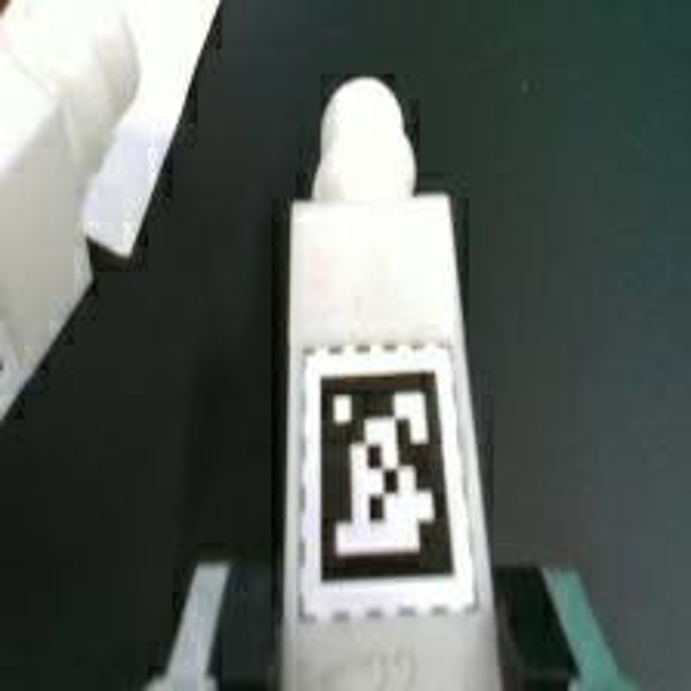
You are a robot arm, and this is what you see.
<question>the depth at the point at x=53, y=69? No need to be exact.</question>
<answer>10 centimetres</answer>
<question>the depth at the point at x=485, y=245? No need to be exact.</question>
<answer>14 centimetres</answer>
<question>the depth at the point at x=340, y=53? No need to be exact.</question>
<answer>16 centimetres</answer>
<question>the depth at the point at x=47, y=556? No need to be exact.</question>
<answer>9 centimetres</answer>
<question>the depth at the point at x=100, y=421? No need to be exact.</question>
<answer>10 centimetres</answer>
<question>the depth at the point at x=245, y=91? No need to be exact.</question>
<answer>14 centimetres</answer>
